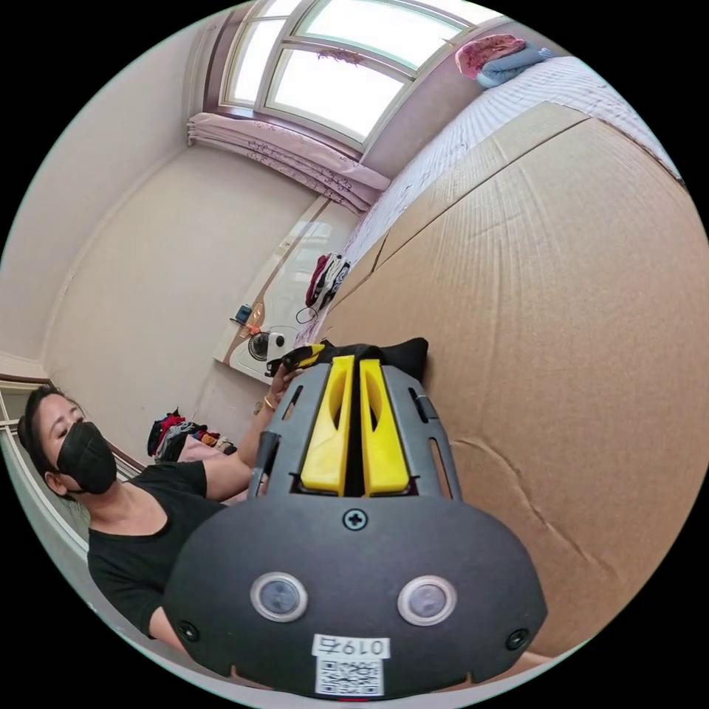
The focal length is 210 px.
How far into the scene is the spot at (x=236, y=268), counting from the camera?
2.70 m
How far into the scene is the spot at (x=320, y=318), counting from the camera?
2.17 m
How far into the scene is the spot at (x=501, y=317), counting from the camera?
0.26 m
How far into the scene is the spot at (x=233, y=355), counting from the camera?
2.50 m
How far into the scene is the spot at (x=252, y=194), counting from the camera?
2.81 m
